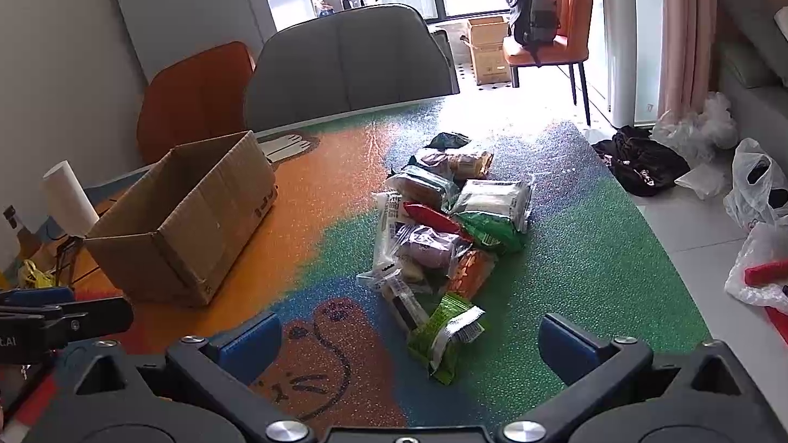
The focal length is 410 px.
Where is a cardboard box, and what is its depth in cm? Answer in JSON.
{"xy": [173, 235], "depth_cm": 32.7}
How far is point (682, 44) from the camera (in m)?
1.378
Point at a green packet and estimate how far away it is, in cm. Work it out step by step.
Pixel: (453, 321)
Edge pixels: (426, 364), (467, 300)
Span in pixels = √((467 − 426)² + (364 − 300)²) = 76 px
Real span ≈ 5.6 cm
Distance = focal length × real span ÷ span in pixels = 410 × 5.6 ÷ 76 = 30.2 cm
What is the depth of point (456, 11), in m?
2.994
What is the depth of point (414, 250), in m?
0.335
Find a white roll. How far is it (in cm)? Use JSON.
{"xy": [70, 209], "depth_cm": 52.1}
